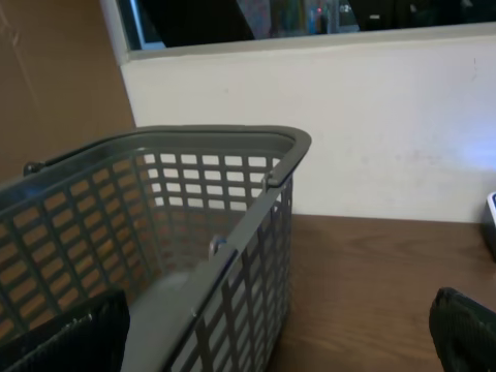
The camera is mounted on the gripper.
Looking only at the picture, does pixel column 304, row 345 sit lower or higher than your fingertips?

Lower

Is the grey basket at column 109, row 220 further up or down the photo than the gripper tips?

Up

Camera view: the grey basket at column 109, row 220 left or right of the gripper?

Left

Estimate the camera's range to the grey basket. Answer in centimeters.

About 44.8 cm

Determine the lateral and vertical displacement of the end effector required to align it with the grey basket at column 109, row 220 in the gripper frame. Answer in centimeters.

23.0 cm left, 16.6 cm down

